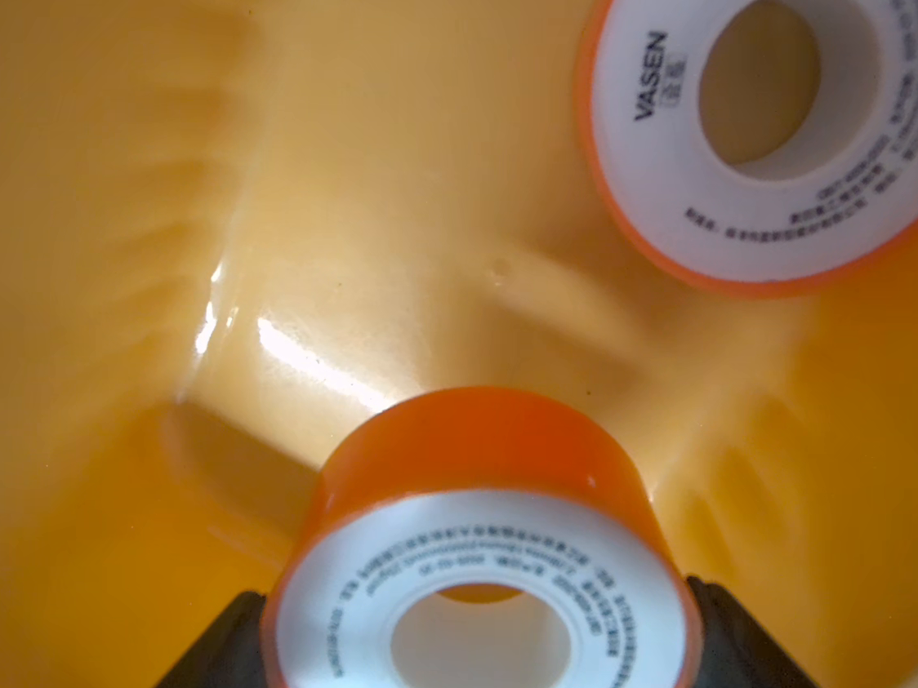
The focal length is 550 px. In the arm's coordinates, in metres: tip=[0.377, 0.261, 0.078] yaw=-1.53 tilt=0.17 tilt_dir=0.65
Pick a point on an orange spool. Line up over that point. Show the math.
Orange spool: pixel (626, 650)
Going straight down, the gripper lands at: (505, 429)
Gap right in the picture: about 0.025 m
Gap up in the picture: about -0.004 m
Picture right, in the arm's axes = (cos(yaw), sin(yaw)) = (cos(-1.53), sin(-1.53)) = (0.041, -0.999)
Picture up, in the arm's axes = (-sin(yaw), cos(yaw)) = (0.999, 0.041)
Move = gap right * picture right + gap up * picture up = 0.025 * (0.041, -0.999) + (-0.004) * (0.999, 0.041) = (-0.003, -0.025) m
Target = tip + move = (0.377, 0.261) + (-0.003, -0.025) = (0.374, 0.236) m
Length of the move = sqrt((-0.003)^2 + (-0.025)^2) = 0.025 m
Lined up before moving (within 0.02 m)? 0.025 >= 0.02, so no
